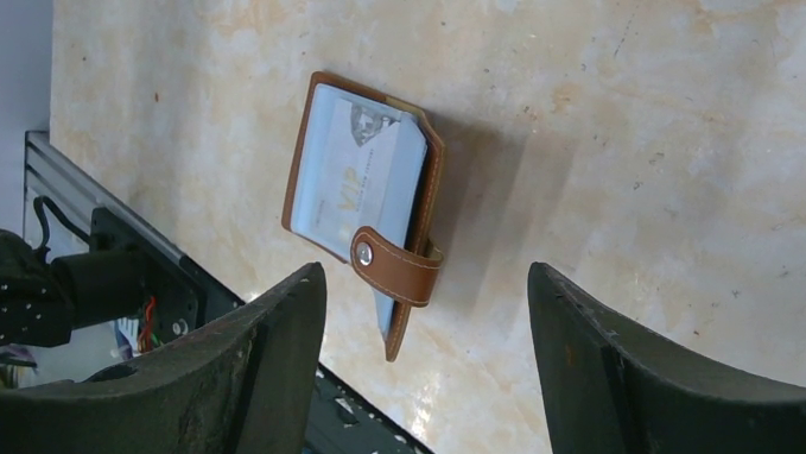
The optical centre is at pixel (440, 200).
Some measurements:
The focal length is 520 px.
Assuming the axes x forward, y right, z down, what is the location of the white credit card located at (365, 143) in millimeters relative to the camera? (286, -42, -32)
